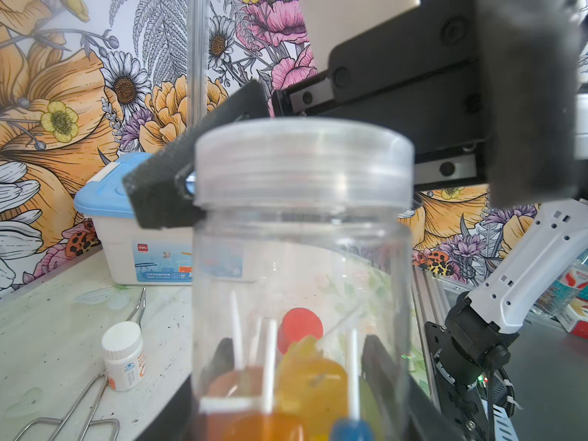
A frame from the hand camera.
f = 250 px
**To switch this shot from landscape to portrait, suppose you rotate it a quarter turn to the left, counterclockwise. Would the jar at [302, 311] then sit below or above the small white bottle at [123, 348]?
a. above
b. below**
a

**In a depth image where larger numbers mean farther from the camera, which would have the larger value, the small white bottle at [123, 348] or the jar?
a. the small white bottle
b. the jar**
a

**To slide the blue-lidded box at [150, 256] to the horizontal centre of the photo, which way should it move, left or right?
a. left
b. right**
b

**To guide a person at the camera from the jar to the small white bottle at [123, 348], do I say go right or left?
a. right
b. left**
b

